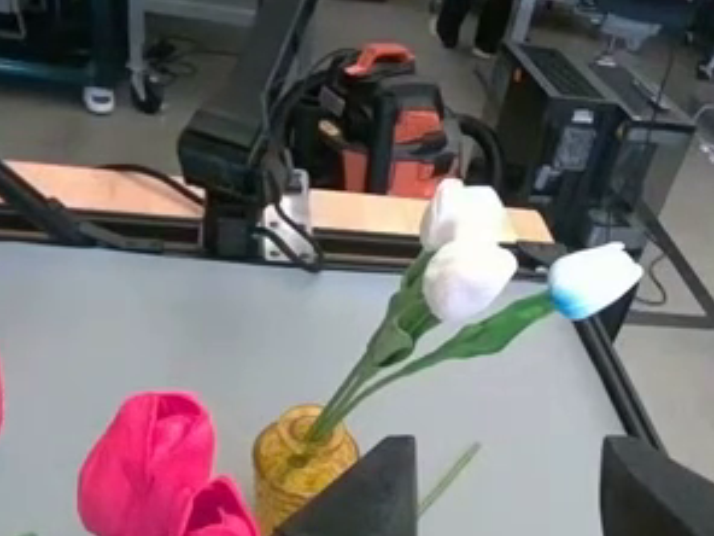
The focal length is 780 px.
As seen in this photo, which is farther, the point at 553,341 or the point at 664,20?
the point at 664,20

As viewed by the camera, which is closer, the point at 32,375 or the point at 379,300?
the point at 32,375

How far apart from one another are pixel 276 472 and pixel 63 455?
17.4cm

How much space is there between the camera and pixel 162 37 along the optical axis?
10.205ft

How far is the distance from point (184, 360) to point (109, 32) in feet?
7.772

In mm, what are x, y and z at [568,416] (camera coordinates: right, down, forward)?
(197, 138, 701)

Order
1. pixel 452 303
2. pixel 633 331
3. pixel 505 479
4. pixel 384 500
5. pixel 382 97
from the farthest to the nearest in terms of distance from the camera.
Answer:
pixel 633 331
pixel 382 97
pixel 505 479
pixel 452 303
pixel 384 500

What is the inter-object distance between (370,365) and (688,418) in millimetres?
1819

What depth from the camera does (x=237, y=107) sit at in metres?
0.741

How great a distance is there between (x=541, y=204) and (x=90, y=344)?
1960 millimetres

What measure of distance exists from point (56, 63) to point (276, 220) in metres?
2.279

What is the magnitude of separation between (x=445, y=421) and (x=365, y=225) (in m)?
0.293

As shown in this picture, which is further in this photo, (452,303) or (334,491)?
(452,303)

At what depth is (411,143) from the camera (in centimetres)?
201.3

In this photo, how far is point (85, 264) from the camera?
0.756 m

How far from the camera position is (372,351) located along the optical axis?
0.421 metres

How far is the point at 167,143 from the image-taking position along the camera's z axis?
2.678m

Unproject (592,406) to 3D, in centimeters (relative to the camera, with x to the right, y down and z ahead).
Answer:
(22.4, 13.2, 71.6)

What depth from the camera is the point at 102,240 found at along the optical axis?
0.774 m

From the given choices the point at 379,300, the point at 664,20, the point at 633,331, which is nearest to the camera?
the point at 379,300

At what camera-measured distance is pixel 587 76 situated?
96.71 inches

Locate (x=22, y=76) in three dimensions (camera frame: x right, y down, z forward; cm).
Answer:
(-109.2, -62.5, 275.4)

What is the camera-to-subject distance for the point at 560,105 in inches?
89.43
